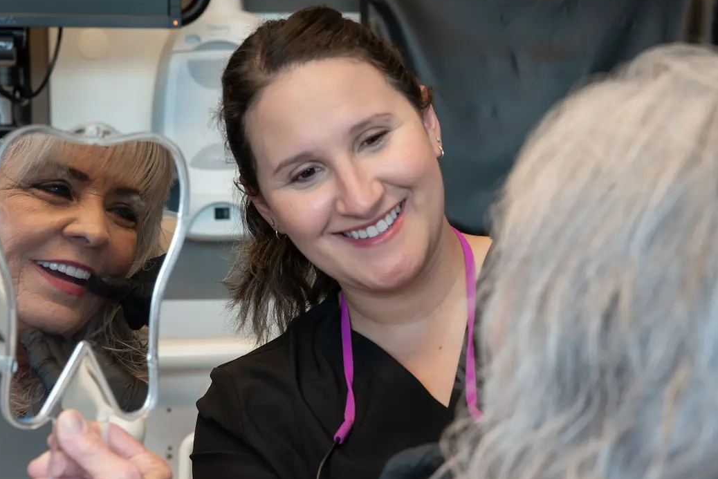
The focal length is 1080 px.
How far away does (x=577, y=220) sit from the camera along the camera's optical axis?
616 mm

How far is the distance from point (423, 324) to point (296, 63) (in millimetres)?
329

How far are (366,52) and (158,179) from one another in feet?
1.33

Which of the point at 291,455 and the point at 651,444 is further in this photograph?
the point at 291,455

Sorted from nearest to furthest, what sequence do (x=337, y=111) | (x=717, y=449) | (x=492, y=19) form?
1. (x=717, y=449)
2. (x=337, y=111)
3. (x=492, y=19)

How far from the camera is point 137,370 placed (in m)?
0.88

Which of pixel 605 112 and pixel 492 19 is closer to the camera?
pixel 605 112

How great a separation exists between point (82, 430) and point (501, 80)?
3.85 ft

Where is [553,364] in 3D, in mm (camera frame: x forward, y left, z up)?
(611, -110, -71)

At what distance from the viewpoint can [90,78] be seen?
6.36ft

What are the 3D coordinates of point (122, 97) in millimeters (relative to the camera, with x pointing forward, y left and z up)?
(1945, 424, 256)

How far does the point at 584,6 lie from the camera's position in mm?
1802

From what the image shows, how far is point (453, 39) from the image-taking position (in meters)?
1.79

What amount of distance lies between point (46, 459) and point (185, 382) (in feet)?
3.55

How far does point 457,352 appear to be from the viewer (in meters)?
1.22

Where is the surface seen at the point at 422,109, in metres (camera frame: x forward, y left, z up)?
(1.29, -0.08, 0.15)

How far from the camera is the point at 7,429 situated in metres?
1.98

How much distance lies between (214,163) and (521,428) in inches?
52.6

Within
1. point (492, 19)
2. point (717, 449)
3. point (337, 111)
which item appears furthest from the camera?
point (492, 19)

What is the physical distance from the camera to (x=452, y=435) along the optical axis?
1.09m

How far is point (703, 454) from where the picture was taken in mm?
587

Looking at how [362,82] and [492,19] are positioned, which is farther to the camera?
[492,19]

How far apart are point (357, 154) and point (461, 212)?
0.66 metres
